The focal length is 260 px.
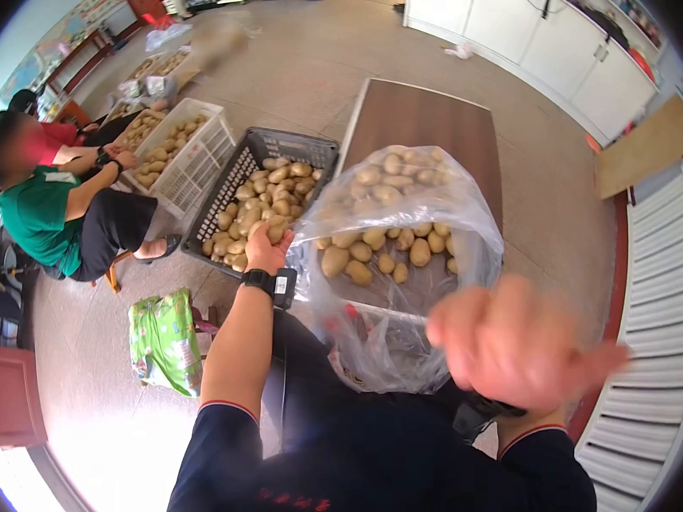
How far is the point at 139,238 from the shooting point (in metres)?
0.779

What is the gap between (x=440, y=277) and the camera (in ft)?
2.187

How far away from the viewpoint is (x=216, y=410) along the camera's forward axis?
0.265 meters

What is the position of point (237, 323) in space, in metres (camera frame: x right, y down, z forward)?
(-0.164, 0.106, 0.383)

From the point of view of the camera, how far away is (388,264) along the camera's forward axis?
2.142ft

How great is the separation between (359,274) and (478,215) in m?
0.315

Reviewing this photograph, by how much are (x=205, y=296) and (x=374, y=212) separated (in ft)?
2.429

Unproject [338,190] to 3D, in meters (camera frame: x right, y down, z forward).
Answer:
(-0.008, -0.169, 0.664)

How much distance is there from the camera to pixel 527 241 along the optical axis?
1031mm

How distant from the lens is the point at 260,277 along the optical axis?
0.445 m

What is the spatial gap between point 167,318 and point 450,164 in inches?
37.28

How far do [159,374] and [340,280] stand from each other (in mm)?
663

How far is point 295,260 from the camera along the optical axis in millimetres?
658

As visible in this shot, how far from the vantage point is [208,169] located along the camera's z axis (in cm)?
102.3

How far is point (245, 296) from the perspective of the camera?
0.421m

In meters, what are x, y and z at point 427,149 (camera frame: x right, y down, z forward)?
(0.242, -0.298, 0.668)
